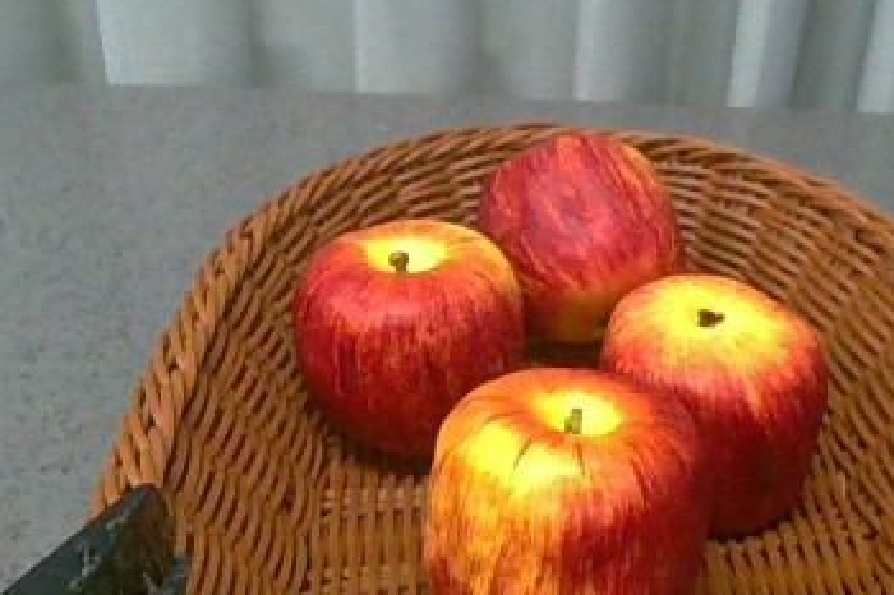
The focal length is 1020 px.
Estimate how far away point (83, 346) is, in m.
0.40
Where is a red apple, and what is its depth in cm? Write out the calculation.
Location: (713, 340)
Opposite edges: (661, 278), (801, 489)
Size in the image = √((801 − 661)² + (489 − 278)²) = 253 px
Real size ≈ 7.3 cm
Depth = focal length × real size ÷ size in the image = 1020 × 7.3 ÷ 253 = 29.4 cm
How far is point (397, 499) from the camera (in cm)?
31.1
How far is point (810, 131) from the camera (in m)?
0.62
